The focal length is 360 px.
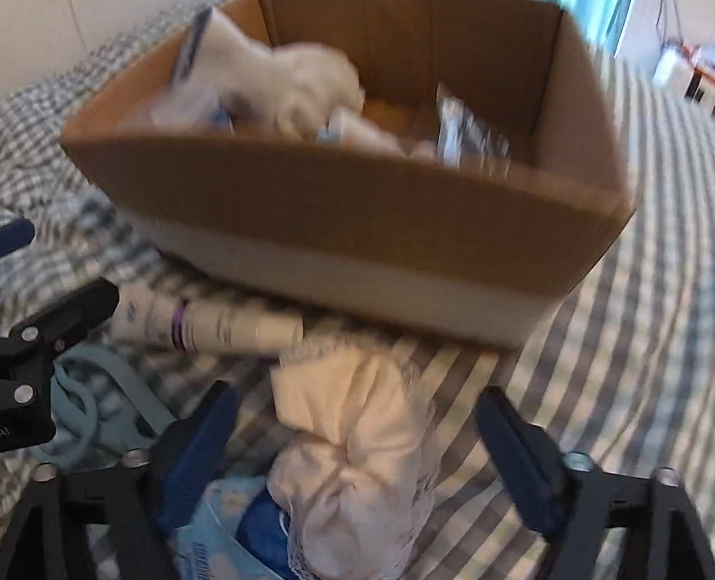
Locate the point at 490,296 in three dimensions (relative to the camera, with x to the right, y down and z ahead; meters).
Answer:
(0.042, 0.002, 0.108)

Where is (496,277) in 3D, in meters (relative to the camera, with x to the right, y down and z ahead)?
(0.040, -0.004, 0.097)

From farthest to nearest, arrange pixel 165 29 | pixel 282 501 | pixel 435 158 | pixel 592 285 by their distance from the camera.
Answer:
pixel 165 29
pixel 592 285
pixel 282 501
pixel 435 158

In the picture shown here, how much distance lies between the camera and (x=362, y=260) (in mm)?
113

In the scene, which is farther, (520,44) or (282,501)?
(520,44)

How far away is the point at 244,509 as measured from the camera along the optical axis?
0.109 metres

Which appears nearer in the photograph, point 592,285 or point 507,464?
point 507,464

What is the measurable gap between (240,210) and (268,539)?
0.113 metres

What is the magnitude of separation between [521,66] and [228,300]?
0.232m

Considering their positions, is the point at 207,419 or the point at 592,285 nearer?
the point at 207,419

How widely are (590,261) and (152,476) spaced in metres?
0.117

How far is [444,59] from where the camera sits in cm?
20.2

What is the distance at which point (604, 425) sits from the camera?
12.7cm

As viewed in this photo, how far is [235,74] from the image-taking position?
0.530 ft

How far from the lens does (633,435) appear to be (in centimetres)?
12.3

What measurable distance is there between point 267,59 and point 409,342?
6.87 inches

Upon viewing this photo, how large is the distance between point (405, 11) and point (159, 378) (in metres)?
0.264

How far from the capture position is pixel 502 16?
15.8cm

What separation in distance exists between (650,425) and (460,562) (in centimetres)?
11.3

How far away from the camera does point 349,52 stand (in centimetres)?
21.9

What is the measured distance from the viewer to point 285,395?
0.109 m

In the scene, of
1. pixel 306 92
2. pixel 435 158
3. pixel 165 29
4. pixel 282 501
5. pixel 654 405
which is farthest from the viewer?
pixel 165 29

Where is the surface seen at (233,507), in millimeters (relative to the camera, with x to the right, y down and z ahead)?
(-46, 81, 109)
